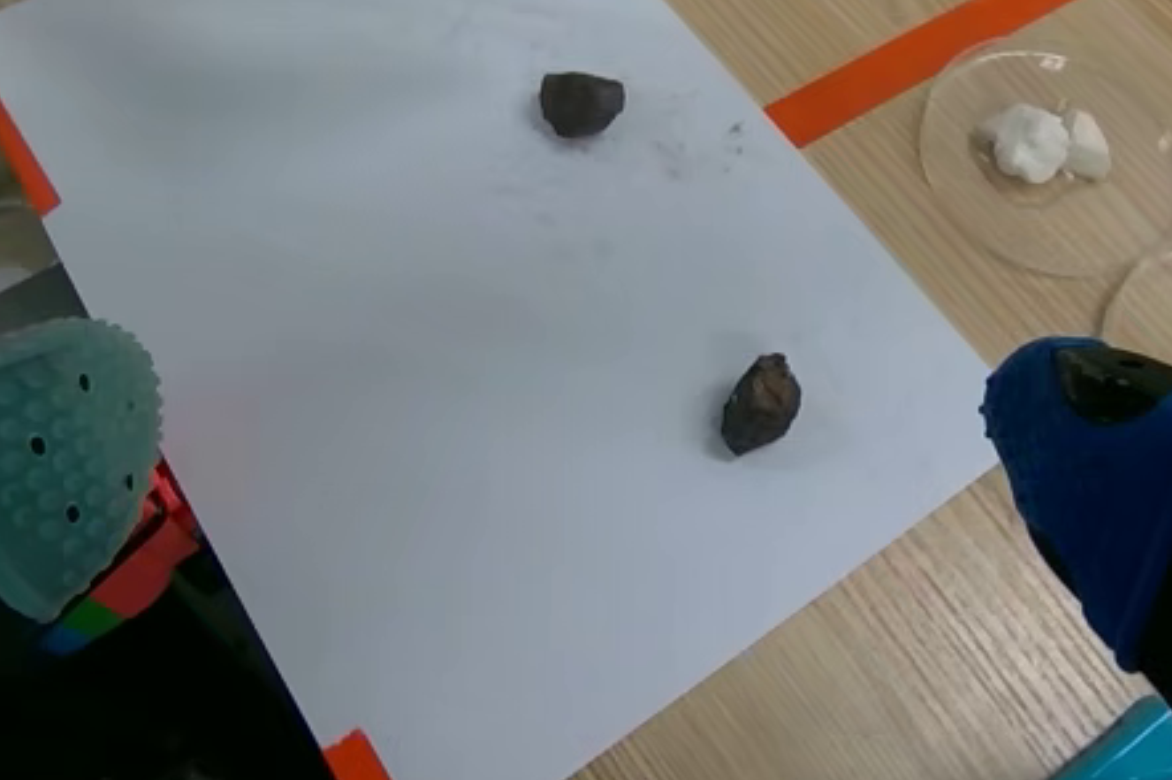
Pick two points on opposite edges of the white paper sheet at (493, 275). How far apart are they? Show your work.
Actual span ≈ 20.9 cm
Endpoints: (175, 467), (761, 115)
Span in pixels = sqrt((761 - 175)^2 + (467 - 115)^2) = 684 px
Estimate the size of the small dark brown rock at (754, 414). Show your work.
Actual span ≈ 2.8 cm
Endpoints: (727, 448), (790, 372)
Span in pixels = sqrt((790 - 727)^2 + (448 - 372)^2) = 99 px
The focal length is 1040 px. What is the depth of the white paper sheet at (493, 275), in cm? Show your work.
Depth = focal length * actual span / span in pixels = 1040 * 20.9 / 684 = 31.8 cm
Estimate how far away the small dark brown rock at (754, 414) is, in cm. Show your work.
Depth = focal length * actual span / span in pixels = 1040 * 2.8 / 99 = 29.4 cm
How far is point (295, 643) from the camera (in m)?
0.26
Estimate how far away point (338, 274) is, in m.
0.31
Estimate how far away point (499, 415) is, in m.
0.29
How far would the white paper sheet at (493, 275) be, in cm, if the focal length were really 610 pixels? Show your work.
Depth = focal length * actual span / span in pixels = 610 * 20.9 / 684 = 18.6 cm
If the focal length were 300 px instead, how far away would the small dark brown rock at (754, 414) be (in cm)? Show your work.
Depth = focal length * actual span / span in pixels = 300 * 2.8 / 99 = 8.5 cm
